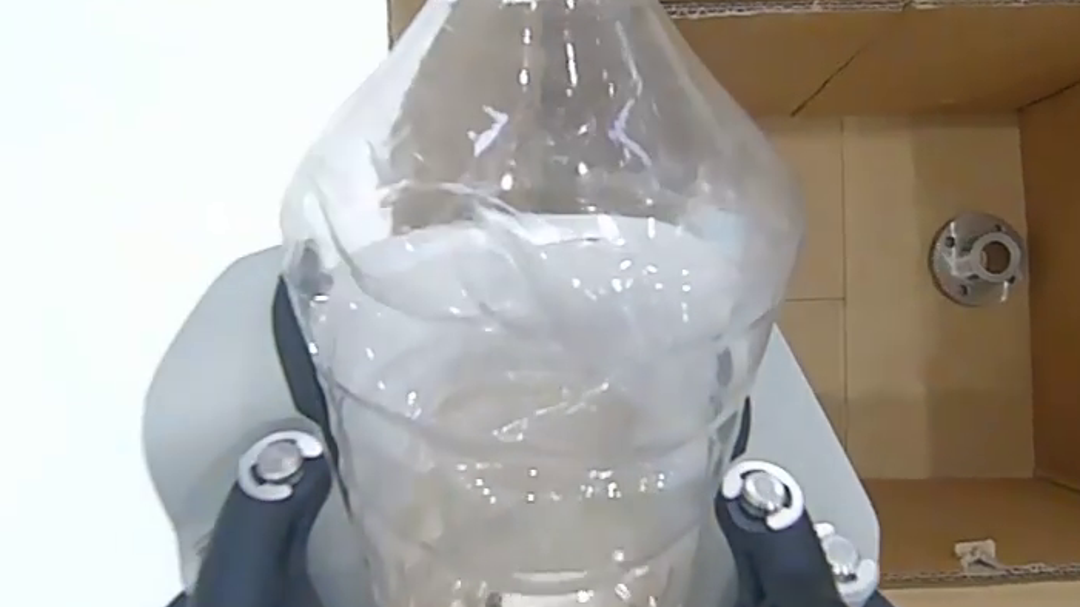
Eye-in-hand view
Looking at the round metal fitting seen at x=980, y=253, how wide is it?
A: 0.12 metres
B: 0.06 metres
C: 0.03 metres
B: 0.06 metres
How far does the round metal fitting seen at x=980, y=253 lie from the point of view of this shot?
A: 0.25 metres
B: 0.81 metres
C: 0.45 metres
C: 0.45 metres
